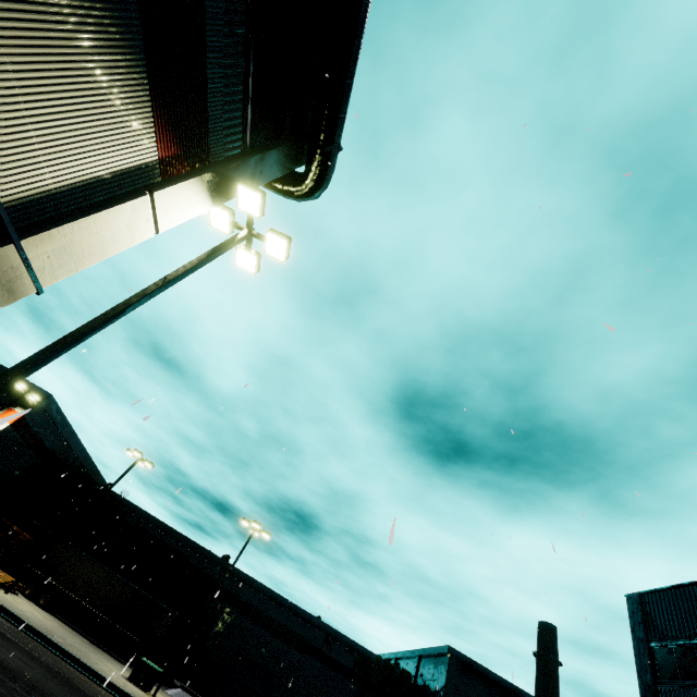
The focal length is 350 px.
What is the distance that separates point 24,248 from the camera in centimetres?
527

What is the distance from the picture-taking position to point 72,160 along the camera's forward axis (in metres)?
5.50

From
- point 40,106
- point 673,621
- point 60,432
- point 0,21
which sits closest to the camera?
point 0,21

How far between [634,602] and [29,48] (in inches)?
1276

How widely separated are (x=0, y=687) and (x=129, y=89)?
15.0m

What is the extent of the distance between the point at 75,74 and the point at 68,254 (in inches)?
104

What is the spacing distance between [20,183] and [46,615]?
30.3 meters

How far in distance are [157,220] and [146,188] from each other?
2.11 ft

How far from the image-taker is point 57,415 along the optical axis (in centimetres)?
3212

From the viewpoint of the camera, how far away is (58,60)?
4750mm

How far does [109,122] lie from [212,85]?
8.48 ft

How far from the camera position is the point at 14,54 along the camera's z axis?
434cm

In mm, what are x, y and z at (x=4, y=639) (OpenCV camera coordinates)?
(-13356, 11324, 13547)

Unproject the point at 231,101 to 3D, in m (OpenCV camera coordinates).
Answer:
(-2.67, -5.62, 7.94)

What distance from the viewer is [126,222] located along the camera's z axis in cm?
668

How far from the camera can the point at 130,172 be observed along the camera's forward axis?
649 centimetres

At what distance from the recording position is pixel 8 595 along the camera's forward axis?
68.2 feet

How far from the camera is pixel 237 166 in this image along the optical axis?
8.86 metres

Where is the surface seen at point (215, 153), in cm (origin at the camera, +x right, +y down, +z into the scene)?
(-315, -461, 822)

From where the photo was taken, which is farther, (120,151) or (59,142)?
(120,151)

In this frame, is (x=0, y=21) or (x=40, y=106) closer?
(x=0, y=21)

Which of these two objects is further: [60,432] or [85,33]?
[60,432]

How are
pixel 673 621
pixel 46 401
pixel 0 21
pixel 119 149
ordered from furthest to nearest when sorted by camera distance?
pixel 46 401 > pixel 673 621 > pixel 119 149 > pixel 0 21
